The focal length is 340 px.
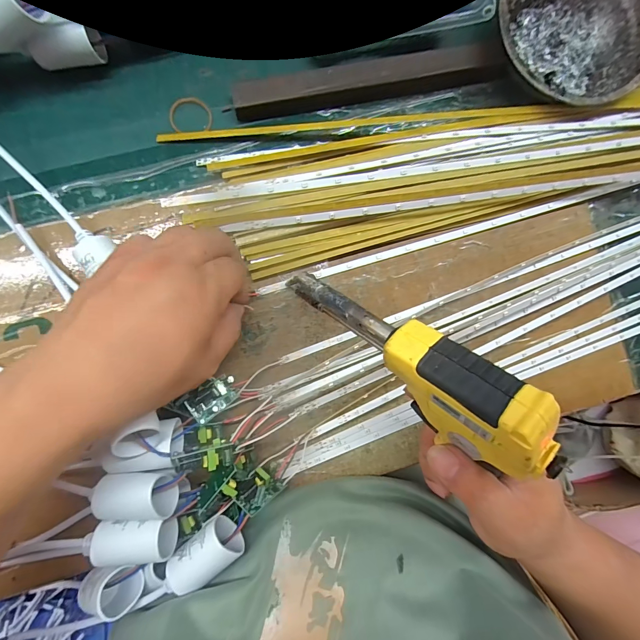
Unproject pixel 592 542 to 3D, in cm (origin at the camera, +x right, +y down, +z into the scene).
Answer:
(18.0, 14.6, 22.3)

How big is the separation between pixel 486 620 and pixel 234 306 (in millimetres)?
249

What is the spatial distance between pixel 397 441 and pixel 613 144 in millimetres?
292

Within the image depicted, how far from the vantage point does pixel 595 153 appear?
0.878 ft

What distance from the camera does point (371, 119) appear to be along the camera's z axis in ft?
0.921

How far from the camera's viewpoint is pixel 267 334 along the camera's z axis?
0.269m

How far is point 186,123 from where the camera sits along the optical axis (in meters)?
0.265

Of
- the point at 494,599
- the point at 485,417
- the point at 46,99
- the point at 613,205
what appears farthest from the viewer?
the point at 613,205

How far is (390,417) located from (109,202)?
0.279m

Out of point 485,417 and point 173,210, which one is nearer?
point 485,417

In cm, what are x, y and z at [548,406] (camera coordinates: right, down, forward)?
(9.9, 3.7, 14.7)

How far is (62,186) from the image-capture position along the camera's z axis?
258mm

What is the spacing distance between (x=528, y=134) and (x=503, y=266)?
102mm

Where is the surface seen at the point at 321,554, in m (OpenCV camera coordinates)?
(0.001, 0.157, 0.227)

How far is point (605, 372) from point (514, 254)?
0.132 metres

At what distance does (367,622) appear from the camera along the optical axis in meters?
0.199

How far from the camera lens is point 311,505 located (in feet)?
0.835

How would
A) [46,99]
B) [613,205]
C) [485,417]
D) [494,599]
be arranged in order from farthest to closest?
[613,205] → [46,99] → [494,599] → [485,417]

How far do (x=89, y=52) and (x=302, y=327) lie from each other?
0.248m

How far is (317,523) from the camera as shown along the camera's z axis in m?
0.244

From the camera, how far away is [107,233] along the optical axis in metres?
0.259

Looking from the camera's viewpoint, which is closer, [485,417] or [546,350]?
[485,417]

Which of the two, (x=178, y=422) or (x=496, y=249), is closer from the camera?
(x=178, y=422)
